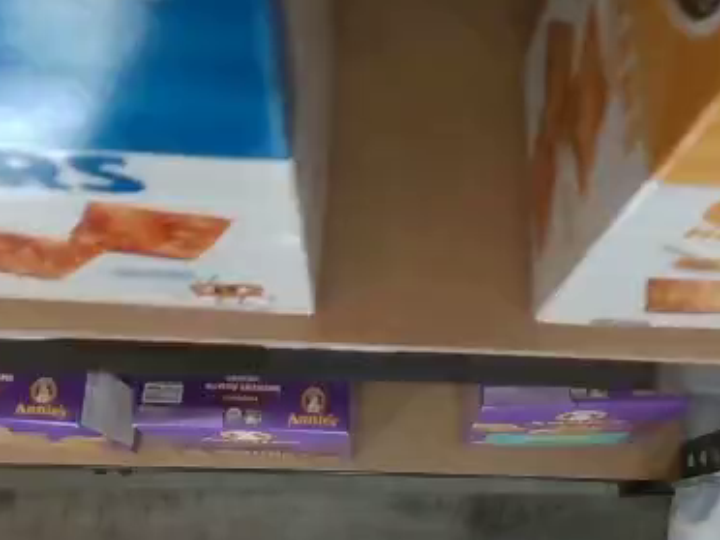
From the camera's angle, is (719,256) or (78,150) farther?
(719,256)

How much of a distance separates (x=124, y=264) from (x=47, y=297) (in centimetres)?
5.2

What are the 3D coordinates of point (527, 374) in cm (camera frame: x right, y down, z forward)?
(4.9, 3.0, 33.8)

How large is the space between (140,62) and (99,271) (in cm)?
12.6

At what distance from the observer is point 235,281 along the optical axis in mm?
273

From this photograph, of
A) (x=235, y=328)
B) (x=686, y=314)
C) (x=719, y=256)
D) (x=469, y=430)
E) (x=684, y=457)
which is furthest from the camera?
(x=684, y=457)

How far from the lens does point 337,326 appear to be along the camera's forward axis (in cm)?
31.2

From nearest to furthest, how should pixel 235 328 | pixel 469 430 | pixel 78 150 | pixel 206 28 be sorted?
pixel 206 28 → pixel 78 150 → pixel 235 328 → pixel 469 430

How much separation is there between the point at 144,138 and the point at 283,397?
592 millimetres

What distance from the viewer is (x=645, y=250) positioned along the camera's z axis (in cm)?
22.7

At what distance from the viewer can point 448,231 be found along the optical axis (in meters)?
0.317

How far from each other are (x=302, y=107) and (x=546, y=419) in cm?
62.8

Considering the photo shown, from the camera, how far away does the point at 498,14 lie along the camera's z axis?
331mm

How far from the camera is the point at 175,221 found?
0.222 m

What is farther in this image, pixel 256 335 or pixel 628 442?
pixel 628 442

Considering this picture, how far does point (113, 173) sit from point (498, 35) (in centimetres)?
16.5

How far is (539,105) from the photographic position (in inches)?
11.73

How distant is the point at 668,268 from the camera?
23.8cm

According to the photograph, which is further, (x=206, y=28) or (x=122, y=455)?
(x=122, y=455)

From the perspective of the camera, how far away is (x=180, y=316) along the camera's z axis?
12.30 inches

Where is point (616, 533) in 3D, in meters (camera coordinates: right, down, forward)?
(0.221, 0.226, 1.008)

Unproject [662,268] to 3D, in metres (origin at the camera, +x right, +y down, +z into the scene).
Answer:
(0.063, 0.000, 0.239)

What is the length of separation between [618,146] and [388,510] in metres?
0.840
